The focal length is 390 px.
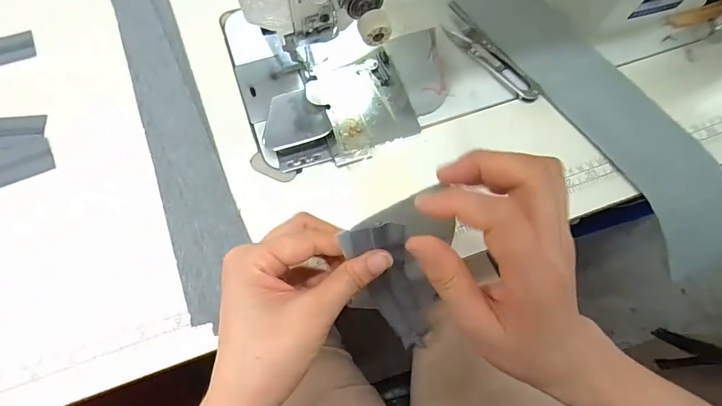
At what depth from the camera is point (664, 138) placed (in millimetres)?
320

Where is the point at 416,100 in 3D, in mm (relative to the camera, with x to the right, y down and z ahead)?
(52, -95, 353)

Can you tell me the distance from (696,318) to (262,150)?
4.065 ft

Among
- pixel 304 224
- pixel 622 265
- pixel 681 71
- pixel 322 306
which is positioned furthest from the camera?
pixel 622 265

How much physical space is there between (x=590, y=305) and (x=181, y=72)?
1124 mm

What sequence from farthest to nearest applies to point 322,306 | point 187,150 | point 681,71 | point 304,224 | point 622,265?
point 622,265, point 681,71, point 187,150, point 304,224, point 322,306

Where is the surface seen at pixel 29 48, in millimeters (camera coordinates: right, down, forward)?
(-306, -143, 361)

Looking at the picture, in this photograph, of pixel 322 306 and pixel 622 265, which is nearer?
pixel 322 306

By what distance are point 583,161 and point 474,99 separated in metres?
0.112

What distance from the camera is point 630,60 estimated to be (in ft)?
1.221

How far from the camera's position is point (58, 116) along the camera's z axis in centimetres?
41.3

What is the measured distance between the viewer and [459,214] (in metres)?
0.191

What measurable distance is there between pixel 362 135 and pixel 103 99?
12.24 inches

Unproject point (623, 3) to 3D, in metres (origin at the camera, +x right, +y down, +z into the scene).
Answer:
(0.241, -0.183, 0.345)

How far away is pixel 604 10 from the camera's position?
0.349 m

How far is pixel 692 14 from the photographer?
37.6 centimetres

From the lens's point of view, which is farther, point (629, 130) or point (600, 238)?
point (600, 238)

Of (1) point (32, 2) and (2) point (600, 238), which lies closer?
(1) point (32, 2)

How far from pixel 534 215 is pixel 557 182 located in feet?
0.078

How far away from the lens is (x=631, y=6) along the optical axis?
0.350 m

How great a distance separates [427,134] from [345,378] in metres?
0.330

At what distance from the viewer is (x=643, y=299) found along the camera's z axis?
923 mm

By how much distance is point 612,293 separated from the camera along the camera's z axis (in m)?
0.993
